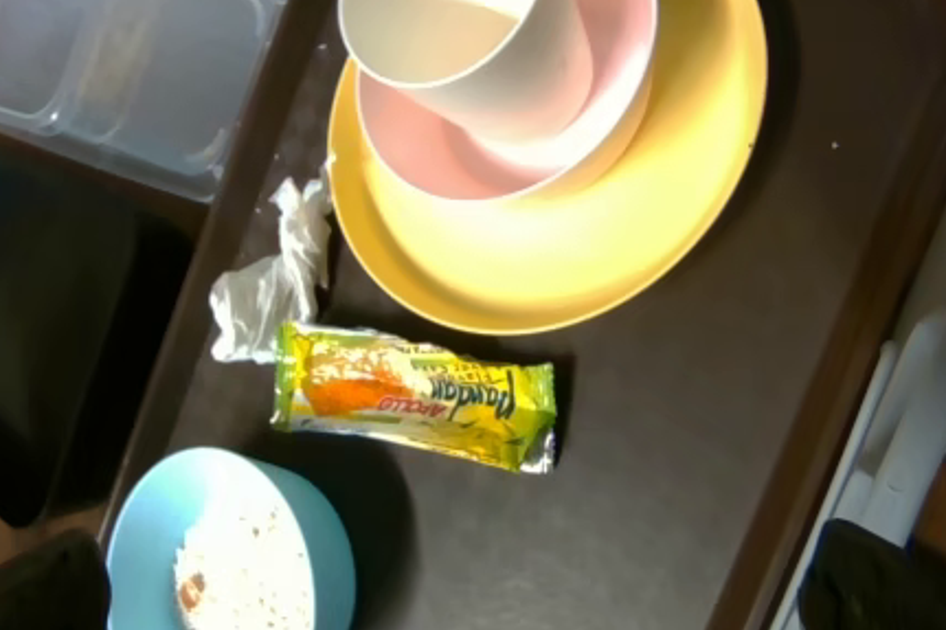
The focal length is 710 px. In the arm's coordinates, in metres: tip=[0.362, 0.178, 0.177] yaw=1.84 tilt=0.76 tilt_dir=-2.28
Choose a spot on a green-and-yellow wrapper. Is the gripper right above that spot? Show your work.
Green-and-yellow wrapper: pixel (369, 385)
Where the gripper would land: (685, 507)
Error right in the picture ≈ -0.129 m
Error up in the picture ≈ 0.048 m
Picture right, in the arm's axes = (cos(yaw), sin(yaw)) = (cos(1.84), sin(1.84)) = (-0.266, 0.964)
Picture up, in the arm's axes = (-sin(yaw), cos(yaw)) = (-0.964, -0.266)
Move = error right × picture right + error up × picture up = -0.129 × (-0.266, 0.964) + 0.048 × (-0.964, -0.266) = (-0.012, -0.137) m
New position = tip + move = (0.362, 0.178) + (-0.012, -0.137) = (0.350, 0.041) m
Length of the move = √((-0.012)² + (-0.137)²) = 0.138 m
Lined up (within 0.02 m)? 0.138 ≥ 0.02, so no
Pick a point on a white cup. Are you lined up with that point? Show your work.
White cup: pixel (457, 3)
Where the gripper would land: (685, 507)
Error right in the picture ≈ -0.049 m
Error up in the picture ≈ 0.162 m
Picture right, in the arm's axes = (cos(yaw), sin(yaw)) = (cos(1.84), sin(1.84)) = (-0.266, 0.964)
Picture up, in the arm's axes = (-sin(yaw), cos(yaw)) = (-0.964, -0.266)
Move = error right × picture right + error up × picture up = -0.049 × (-0.266, 0.964) + 0.162 × (-0.964, -0.266) = (-0.143, -0.090) m
New position = tip + move = (0.362, 0.178) + (-0.143, -0.090) = (0.219, 0.088) m
Length of the move = √((-0.143)² + (-0.090)²) = 0.169 m
Lined up (within 0.02 m)? 0.169 ≥ 0.02, so no
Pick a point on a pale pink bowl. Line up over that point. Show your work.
Pale pink bowl: pixel (453, 165)
Where the gripper would land: (685, 507)
Error right in the picture ≈ -0.080 m
Error up in the picture ≈ 0.134 m
Picture right, in the arm's axes = (cos(yaw), sin(yaw)) = (cos(1.84), sin(1.84)) = (-0.266, 0.964)
Picture up, in the arm's axes = (-sin(yaw), cos(yaw)) = (-0.964, -0.266)
Move = error right × picture right + error up × picture up = -0.080 × (-0.266, 0.964) + 0.134 × (-0.964, -0.266) = (-0.108, -0.113) m
New position = tip + move = (0.362, 0.178) + (-0.108, -0.113) = (0.254, 0.065) m
Length of the move = √((-0.108)² + (-0.113)²) = 0.156 m
Lined up before moving (within 0.02 m)? 0.156 ≥ 0.02, so no
